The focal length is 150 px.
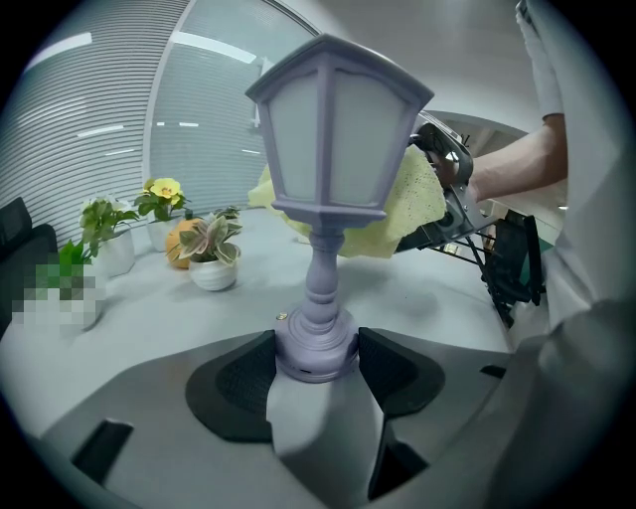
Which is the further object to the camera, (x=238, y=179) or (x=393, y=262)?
(x=238, y=179)

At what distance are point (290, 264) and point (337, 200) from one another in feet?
0.667

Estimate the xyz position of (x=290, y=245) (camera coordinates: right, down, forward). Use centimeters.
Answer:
(-6.4, -2.3, 33.4)

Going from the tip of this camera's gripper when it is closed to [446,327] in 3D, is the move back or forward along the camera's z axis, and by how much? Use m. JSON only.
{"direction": "forward", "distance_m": 0.021}

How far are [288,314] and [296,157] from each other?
11.4cm

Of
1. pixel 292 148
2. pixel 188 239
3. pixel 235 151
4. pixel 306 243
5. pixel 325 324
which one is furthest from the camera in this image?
pixel 235 151

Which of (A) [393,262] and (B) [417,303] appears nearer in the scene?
(B) [417,303]

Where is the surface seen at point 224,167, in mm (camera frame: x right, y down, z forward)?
(-493, -457, 635)

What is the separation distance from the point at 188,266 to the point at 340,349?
0.251 meters

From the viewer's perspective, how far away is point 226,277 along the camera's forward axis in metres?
0.154

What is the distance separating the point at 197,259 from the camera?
0.464 ft

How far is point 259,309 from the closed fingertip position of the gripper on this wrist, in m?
0.080

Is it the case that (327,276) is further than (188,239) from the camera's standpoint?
No

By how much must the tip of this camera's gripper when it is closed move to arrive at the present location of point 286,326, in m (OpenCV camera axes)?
(-0.034, 0.003, 0.001)

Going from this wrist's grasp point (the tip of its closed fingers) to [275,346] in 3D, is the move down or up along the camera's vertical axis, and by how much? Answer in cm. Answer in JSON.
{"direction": "down", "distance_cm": 2.0}

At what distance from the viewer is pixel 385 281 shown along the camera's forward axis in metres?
0.219

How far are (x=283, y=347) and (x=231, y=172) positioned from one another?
2.911 feet

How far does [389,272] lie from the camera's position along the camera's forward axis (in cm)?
24.7

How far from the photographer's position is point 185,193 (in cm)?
53.2

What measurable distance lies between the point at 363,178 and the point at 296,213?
2.9 centimetres

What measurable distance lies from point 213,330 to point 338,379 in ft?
0.379

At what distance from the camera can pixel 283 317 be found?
121mm

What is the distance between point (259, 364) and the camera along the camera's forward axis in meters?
0.067

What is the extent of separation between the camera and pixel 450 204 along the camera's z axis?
10.3 centimetres

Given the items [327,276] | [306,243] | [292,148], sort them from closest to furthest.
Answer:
[292,148] < [327,276] < [306,243]

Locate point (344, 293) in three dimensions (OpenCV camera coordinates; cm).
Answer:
(3.2, 4.9, 18.6)

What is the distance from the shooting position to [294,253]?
11.53 inches
